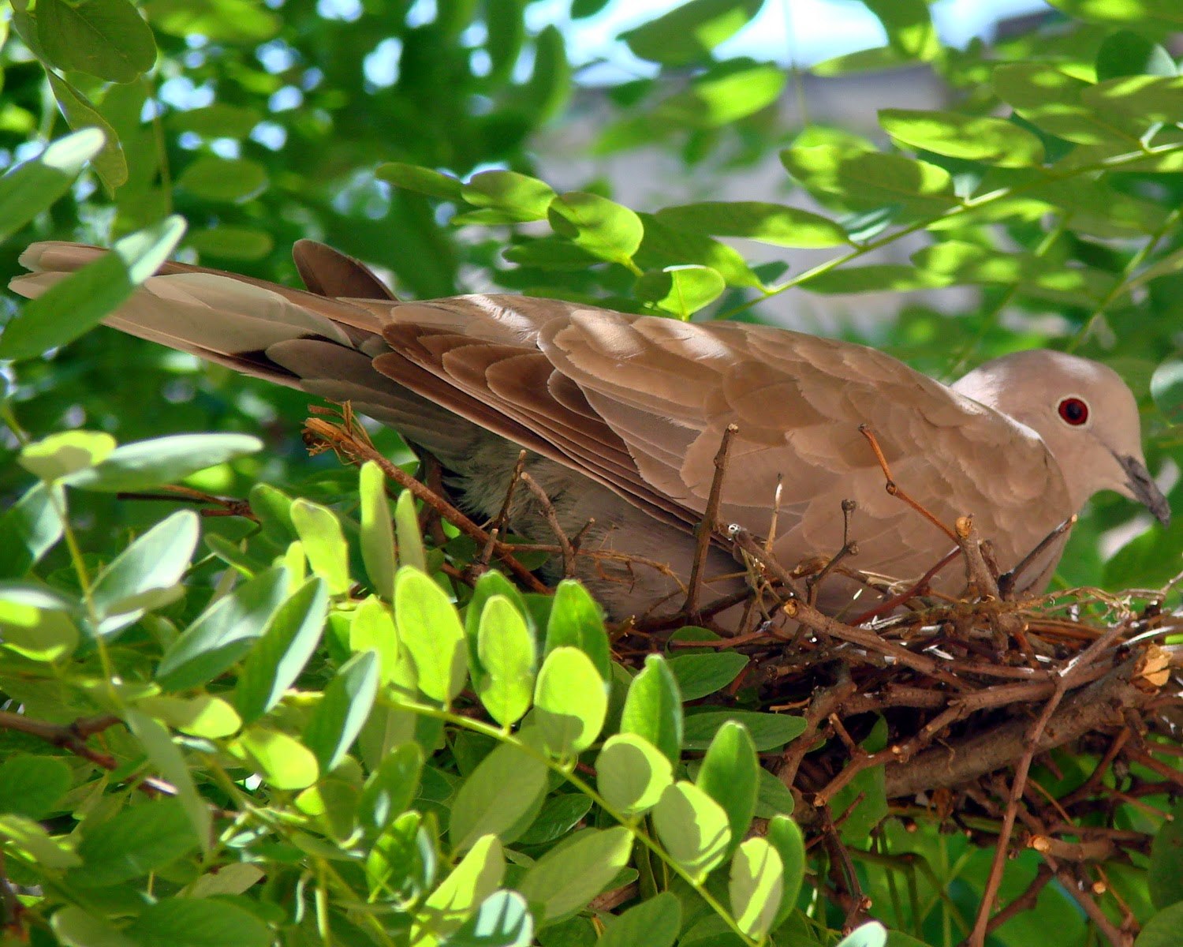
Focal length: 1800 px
Q1. What is the distance between the surface at column 224, row 78 and the dove at column 673, row 423, measured point to point?
A1. 210 mm

Q2. Estimate the distance between the camera and the dove at column 673, row 423.
A2. 473 mm

Q3. how far away is the dry stick at column 1015, row 735 from the brown branch at column 418, row 492
A3. 155 mm

Q4. Based on this photo, what's the distance between the surface at column 1028, row 490 and the surface at column 1169, row 145?
A4. 111 mm

Q5. Camera-to-dry stick at column 1015, row 735 range?
A5. 435 mm

Q6. Which is further off, the surface at column 1028, row 490 or the brown branch at column 418, row 492?
A6. The surface at column 1028, row 490

Q7. Measure how much further back the surface at column 283, row 185 is relative to the surface at column 1169, row 145.
A7. 103 mm

Q8. I'd like the distance from the camera to the surface at column 224, row 78.
A8. 581 mm

